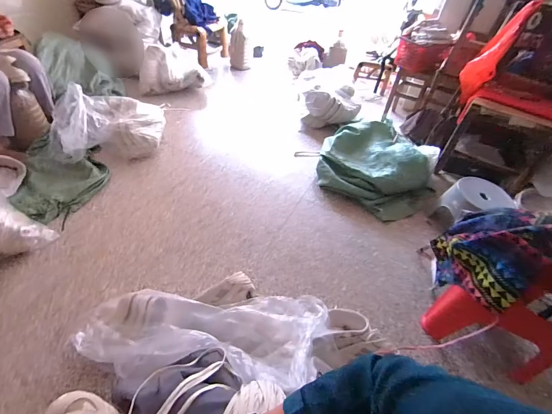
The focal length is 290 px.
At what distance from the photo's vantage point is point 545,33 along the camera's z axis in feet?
5.632

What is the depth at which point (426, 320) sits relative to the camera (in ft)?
3.306

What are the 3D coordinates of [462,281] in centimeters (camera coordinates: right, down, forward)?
(58.5, 23.4, 89.9)

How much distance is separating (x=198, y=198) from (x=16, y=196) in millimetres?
772

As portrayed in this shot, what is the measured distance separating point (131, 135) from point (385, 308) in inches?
57.10

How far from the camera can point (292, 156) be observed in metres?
1.738

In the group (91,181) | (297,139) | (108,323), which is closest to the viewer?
(108,323)

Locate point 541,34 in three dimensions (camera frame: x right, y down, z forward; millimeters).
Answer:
(1573, -1022, 1702)

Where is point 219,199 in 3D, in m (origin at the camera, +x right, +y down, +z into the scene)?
(-0.277, -0.034, 1.402)

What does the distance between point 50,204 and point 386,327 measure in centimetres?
147.6

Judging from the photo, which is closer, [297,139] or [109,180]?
[109,180]

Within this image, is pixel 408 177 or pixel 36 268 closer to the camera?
pixel 36 268

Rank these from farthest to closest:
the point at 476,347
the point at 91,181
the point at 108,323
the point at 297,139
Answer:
1. the point at 297,139
2. the point at 91,181
3. the point at 476,347
4. the point at 108,323

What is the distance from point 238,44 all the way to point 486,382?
8.876 feet

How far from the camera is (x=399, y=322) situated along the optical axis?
1.043 m

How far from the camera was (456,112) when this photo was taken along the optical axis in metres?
1.796

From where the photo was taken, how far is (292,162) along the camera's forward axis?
5.523ft

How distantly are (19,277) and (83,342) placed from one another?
0.477 meters

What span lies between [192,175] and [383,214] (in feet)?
3.209

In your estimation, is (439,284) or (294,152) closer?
(439,284)

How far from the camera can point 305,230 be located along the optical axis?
132.7 cm

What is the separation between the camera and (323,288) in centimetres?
111.5

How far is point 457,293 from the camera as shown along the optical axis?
896 millimetres
